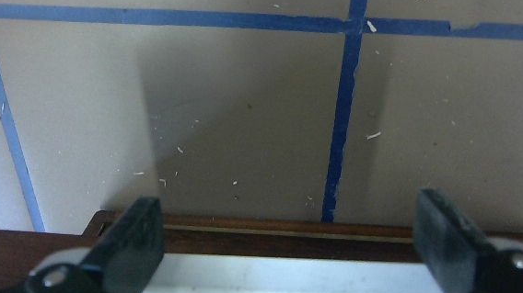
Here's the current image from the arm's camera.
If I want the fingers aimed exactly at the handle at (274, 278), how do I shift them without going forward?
0.3 centimeters to the left, 2.8 centimeters down
